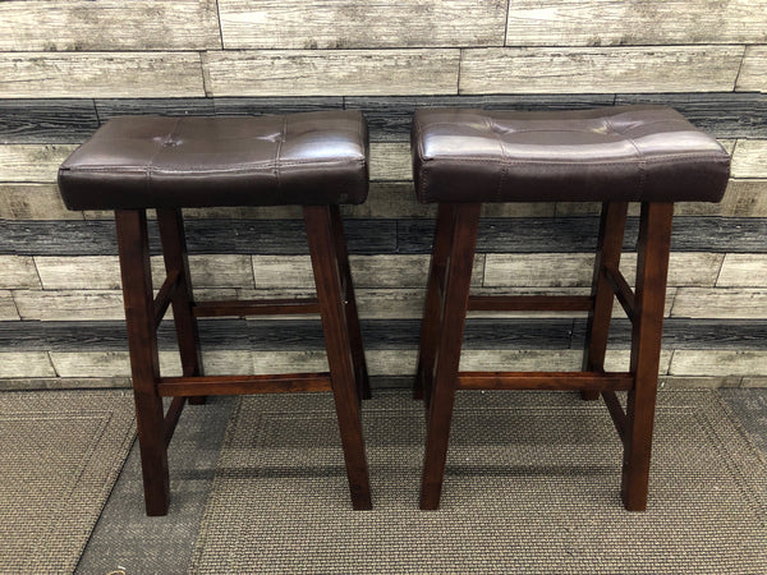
1. Measure the width of the wooden stool leg at x=644, y=348 from the image.
[1] 0.05 m
[2] 0.02 m
[1]
2. What is the maximum extent of the tufted leather cushion at x=565, y=157?
[1] 0.27 m
[2] 0.46 m
[3] 0.76 m
[4] 1.27 m
[2]
3. How long is the brown wood plank at x=543, y=381 at its longest point?
[1] 0.20 m
[2] 0.29 m
[2]
4. Find which of the bar stool at x=557, y=175 and the brown wood plank at x=543, y=381 lies farther from the camera.
[1] the brown wood plank
[2] the bar stool
[1]
